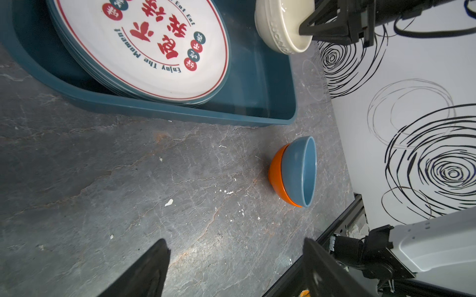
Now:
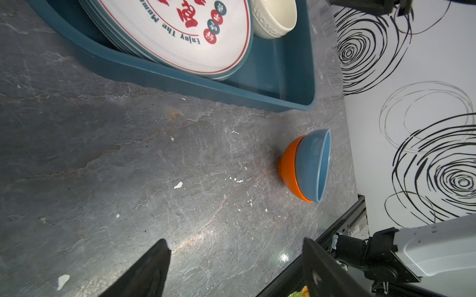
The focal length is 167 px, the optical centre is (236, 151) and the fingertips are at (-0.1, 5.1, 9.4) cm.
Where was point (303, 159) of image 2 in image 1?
[288, 167]
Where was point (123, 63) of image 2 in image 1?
[109, 103]
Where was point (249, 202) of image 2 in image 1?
[241, 211]
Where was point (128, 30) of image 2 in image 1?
[112, 71]
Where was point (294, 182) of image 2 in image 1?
[282, 189]
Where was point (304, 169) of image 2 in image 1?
[290, 176]
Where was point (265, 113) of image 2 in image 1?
[251, 125]
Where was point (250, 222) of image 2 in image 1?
[243, 231]
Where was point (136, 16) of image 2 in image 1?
[118, 58]
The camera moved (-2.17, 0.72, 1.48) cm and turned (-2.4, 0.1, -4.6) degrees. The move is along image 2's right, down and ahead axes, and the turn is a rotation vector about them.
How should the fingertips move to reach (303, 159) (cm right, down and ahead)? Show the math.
In image 1: (288, 167)
Lens distortion: small
Without the rotation = (288, 167) rotated by (2.4, -0.1, 4.6) degrees = (286, 164)
Parallax in x = 286 − 303 = -17 px
Pixels from centre = 286 − 236 = 50 px
Depth = (focal length × move right − pixels from centre × move ahead) / parallax = (167 × (-2.17) − 50 × 1.48) / (-17) = (-362.39 − 74) / (-17) = -436.39 / (-17) = 25.7 cm
Right of the camera = (x − centre x) × depth / focal length = (303 − 236) × 25.7 / 167 = 10.3 cm
Down from the camera = (y − centre y) × depth / focal length = (159 − 151) × 25.7 / 167 = 1.2 cm
From the fingertips = (right, down, depth) − fingertips = (10.3, 1.2, 25.7) − (-0.1, 5.1, 9.4) = (10.4, -3.9, 16.3) cm
Would the fingertips close on that exact spot? no
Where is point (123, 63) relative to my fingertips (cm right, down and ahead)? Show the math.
In image 1: (109, 103)
Lens distortion: small, but non-square pixels can throw off triangulation
Depth by eye ≈ 11.6 cm
Right of the camera ≈ -7.9 cm
Down from the camera ≈ -5.7 cm
From the fingertips = (right, down, depth) − fingertips = (-7.9, -5.7, 11.6) − (-0.1, 5.1, 9.4) = (-7.8, -10.8, 2.2) cm
Would the fingertips close on that exact spot? no
